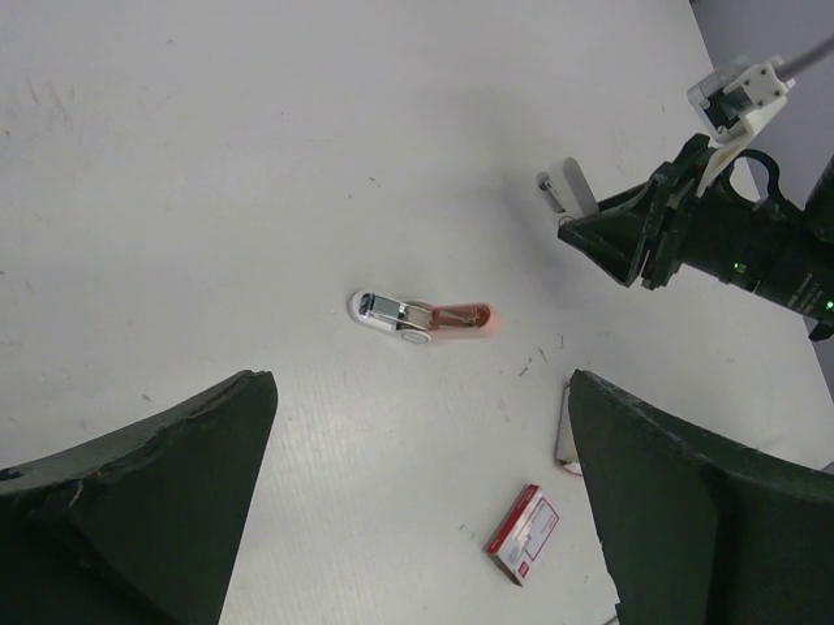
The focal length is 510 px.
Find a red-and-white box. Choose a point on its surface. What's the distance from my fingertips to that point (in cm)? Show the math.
Where the fingertips would meet: at (417, 379), depth: about 14.9 cm
Red-and-white box: at (516, 546), depth: about 39.0 cm
Forward = object depth - fingertip depth = 39.0 - 14.9 = 24.1 cm
Right of the fingertips: about 7.6 cm
Down from the fingertips: about 15.7 cm
Distance = sqrt(forward^2 + right^2 + down^2) = sqrt(24.1^2 + 7.6^2 + 15.7^2) = 29.7 cm
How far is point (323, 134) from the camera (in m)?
0.411
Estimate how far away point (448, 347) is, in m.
0.420
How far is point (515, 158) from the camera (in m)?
0.508
